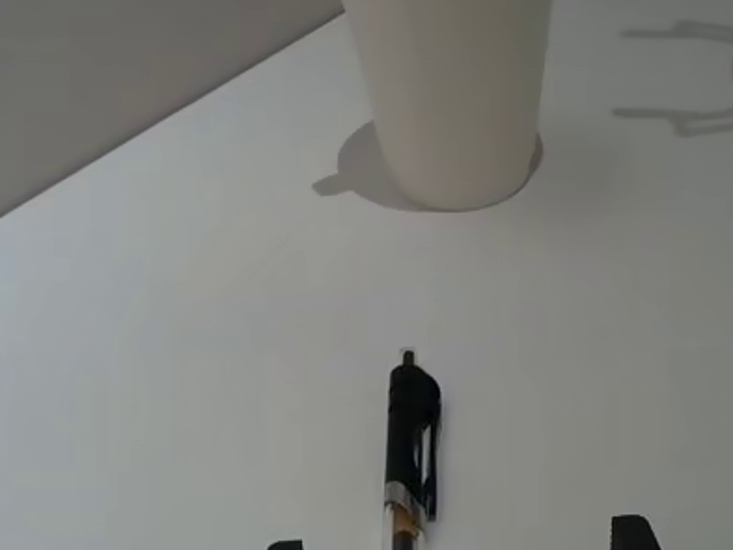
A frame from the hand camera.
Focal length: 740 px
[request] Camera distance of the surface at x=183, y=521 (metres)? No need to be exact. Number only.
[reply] 0.20
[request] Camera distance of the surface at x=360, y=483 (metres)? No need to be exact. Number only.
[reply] 0.21
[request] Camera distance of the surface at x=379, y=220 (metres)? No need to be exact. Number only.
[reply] 0.30
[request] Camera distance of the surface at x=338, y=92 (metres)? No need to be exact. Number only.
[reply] 0.38
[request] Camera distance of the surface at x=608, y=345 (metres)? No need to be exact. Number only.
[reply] 0.23
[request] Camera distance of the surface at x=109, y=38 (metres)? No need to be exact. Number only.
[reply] 0.36
